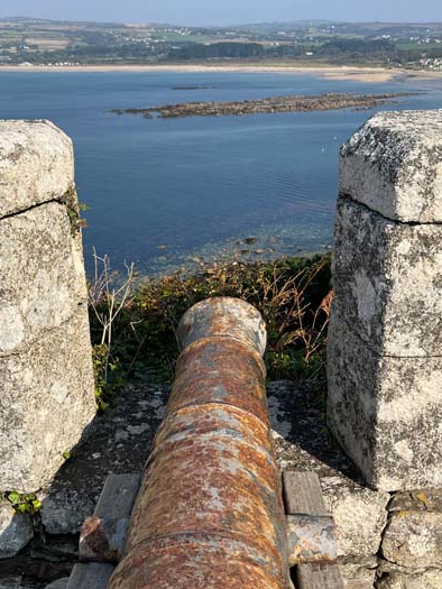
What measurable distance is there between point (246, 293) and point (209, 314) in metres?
3.39

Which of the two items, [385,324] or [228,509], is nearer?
[228,509]

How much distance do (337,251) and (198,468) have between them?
150 cm

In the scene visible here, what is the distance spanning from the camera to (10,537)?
290 cm

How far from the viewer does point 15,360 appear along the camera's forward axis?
8.81 ft

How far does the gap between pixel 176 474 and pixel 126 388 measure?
80.6 inches

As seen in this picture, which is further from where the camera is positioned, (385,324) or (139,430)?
(139,430)

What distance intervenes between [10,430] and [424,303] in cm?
185

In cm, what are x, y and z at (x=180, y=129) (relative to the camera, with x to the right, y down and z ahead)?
(-242, -976, 3774)

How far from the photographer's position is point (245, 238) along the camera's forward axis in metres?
16.2

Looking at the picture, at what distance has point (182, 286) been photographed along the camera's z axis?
673 cm

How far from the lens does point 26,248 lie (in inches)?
104

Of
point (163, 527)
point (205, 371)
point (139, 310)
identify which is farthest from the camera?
point (139, 310)

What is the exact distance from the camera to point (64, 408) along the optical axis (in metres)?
3.09

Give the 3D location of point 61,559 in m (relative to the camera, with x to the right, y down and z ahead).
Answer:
(-0.75, 1.25, 2.99)

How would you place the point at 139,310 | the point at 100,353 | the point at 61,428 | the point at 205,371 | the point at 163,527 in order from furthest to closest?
the point at 139,310
the point at 100,353
the point at 61,428
the point at 205,371
the point at 163,527

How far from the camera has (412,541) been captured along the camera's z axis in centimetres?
287

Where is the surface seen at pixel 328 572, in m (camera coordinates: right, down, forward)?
(0.39, 1.01, 2.30)

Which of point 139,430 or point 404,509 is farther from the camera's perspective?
point 139,430

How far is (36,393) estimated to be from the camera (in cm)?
282

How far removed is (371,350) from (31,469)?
1616 mm

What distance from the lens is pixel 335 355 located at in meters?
3.20

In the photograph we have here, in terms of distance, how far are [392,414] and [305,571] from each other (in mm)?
805
